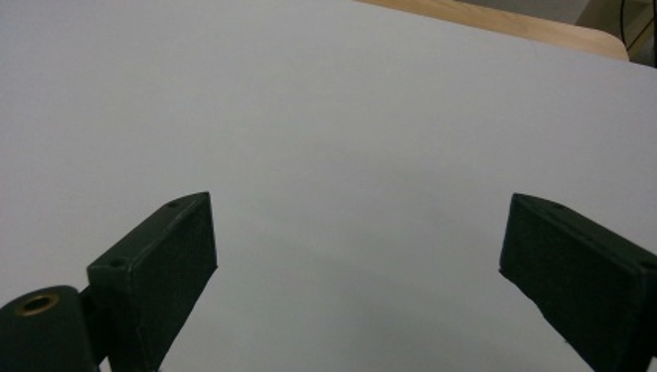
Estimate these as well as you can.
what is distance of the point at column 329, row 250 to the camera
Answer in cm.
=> 15.5
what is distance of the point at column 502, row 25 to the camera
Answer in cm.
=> 32.5
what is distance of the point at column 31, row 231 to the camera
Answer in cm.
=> 15.6
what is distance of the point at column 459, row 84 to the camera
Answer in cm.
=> 23.7
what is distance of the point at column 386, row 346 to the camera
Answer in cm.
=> 13.0
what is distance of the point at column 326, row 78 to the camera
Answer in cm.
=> 23.7
